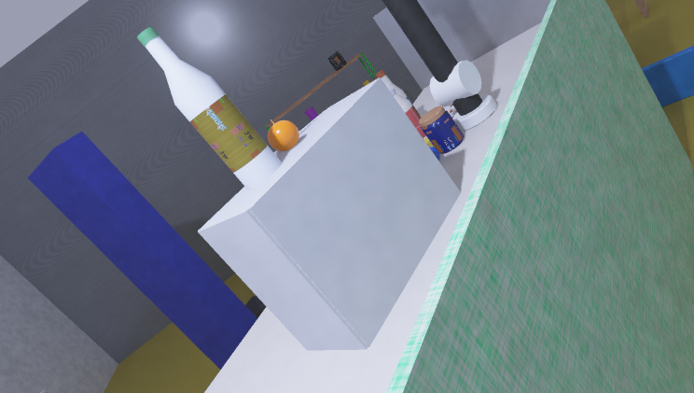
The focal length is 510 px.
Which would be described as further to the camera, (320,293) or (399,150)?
(399,150)

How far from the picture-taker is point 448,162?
49.51 inches

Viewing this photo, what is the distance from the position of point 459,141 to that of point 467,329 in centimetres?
84.4

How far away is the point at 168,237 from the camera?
2.332m

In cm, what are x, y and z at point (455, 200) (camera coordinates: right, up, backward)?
(22.7, -0.8, -105.1)

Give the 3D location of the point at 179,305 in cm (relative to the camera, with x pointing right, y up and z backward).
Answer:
(-79.9, -52.1, -245.8)

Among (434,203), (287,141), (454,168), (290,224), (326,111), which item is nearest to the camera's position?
(290,224)

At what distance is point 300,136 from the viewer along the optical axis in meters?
1.024

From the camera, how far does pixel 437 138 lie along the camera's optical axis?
1.300 metres

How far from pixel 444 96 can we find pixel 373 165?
524 mm

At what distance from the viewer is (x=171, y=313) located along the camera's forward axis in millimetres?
2544

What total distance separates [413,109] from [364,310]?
2.683ft

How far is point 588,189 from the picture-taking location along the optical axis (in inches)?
36.84

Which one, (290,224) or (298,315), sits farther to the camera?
(298,315)

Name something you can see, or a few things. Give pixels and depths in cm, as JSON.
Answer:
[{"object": "bottle", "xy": [214, 115], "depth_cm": 82.9}, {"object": "jar", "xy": [441, 130], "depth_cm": 128.8}]

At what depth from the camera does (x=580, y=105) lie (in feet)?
3.525

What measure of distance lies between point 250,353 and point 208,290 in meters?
1.365

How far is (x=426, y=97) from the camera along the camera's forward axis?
1.983 meters
